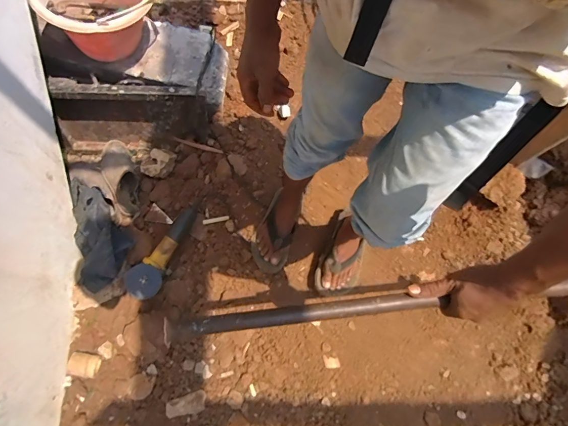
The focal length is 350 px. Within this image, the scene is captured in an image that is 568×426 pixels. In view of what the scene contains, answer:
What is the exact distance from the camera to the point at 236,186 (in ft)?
3.730

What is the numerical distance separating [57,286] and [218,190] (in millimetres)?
539

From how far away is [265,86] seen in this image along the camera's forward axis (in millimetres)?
510

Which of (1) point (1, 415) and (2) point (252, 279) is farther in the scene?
(2) point (252, 279)

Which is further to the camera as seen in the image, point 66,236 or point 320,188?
point 320,188

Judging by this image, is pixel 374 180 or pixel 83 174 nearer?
pixel 374 180

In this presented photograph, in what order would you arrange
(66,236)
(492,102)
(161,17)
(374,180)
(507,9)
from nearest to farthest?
(507,9) → (492,102) → (374,180) → (66,236) → (161,17)

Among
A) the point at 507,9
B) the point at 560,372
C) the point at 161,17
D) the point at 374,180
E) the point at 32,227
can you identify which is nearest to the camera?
the point at 507,9

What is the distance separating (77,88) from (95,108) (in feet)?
0.463

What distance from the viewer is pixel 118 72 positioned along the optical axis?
40.12 inches

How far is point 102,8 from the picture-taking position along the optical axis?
99.9 centimetres

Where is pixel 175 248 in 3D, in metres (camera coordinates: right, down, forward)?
(-0.329, 0.106, 1.029)

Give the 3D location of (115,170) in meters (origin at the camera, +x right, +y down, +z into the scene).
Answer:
(-0.569, -0.144, 1.125)

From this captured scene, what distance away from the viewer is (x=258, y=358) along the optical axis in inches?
38.92

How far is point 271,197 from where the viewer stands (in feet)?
3.770

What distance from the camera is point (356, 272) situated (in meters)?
1.034

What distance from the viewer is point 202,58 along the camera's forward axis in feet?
3.442

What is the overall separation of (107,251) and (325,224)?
669 millimetres

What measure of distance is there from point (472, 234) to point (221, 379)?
0.881m

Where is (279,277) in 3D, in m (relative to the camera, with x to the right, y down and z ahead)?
(-0.015, 0.198, 1.072)

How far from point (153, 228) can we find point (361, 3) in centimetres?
89.4

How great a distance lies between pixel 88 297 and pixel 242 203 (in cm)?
54.7

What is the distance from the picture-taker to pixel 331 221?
3.772 feet
